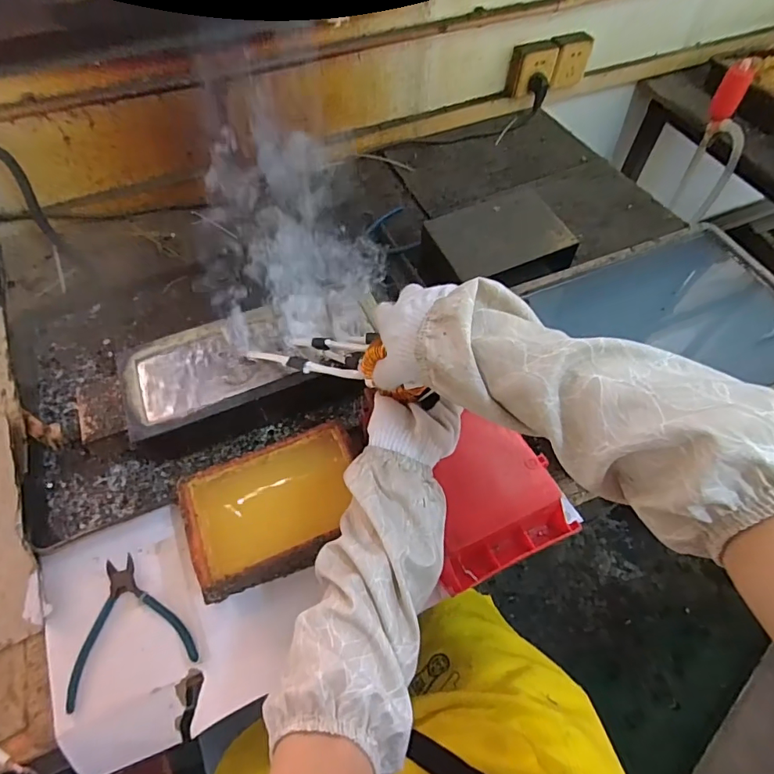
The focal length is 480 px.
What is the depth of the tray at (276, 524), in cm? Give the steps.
Opposite edges: (183, 522), (352, 455)
Actual size ≈ 21.0 cm
Apparent size = √((352 − 183)² + (522 − 455)²) = 182 px
Depth = focal length × actual size / apparent size = 480 × 21.0 / 182 = 55.4 cm
